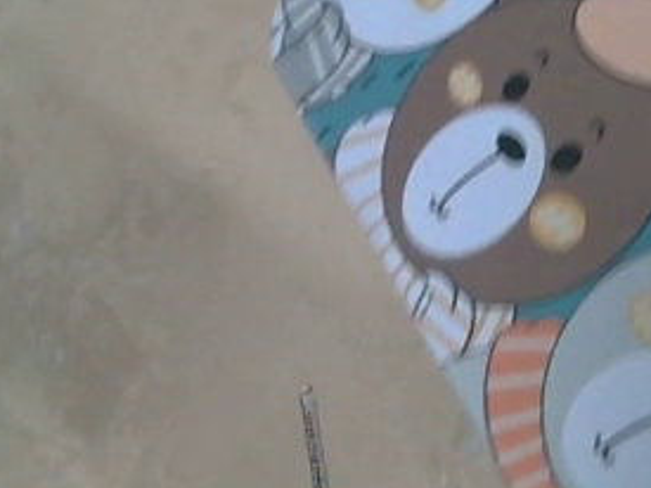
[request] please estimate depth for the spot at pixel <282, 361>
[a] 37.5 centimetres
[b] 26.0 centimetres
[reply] b
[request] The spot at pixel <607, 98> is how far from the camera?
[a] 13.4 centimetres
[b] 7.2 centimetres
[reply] a
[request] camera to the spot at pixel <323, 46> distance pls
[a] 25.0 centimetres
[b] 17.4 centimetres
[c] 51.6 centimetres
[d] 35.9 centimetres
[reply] b
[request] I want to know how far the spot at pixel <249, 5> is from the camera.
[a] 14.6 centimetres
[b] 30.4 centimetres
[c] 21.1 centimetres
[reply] b
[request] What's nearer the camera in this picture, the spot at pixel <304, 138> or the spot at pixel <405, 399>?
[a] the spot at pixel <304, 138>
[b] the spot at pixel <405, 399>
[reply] b
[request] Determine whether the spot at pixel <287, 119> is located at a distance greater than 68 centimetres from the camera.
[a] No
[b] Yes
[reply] a
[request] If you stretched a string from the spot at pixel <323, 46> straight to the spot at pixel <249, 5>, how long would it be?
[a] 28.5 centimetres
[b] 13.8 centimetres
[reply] b
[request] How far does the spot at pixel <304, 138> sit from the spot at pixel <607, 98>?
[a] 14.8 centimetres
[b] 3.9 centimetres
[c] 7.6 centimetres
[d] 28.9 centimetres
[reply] a
